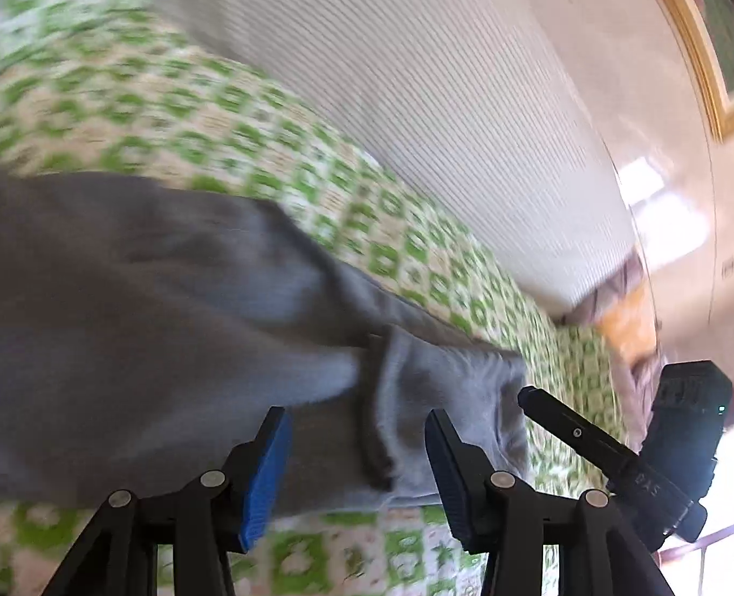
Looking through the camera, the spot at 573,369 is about 0.67m away.
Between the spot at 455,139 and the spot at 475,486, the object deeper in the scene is the spot at 455,139.
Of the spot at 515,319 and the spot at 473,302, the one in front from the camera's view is the spot at 473,302.
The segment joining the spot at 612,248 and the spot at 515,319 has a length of 0.42m.
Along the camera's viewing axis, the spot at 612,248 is 0.66m out.
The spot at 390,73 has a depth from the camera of 0.38m.
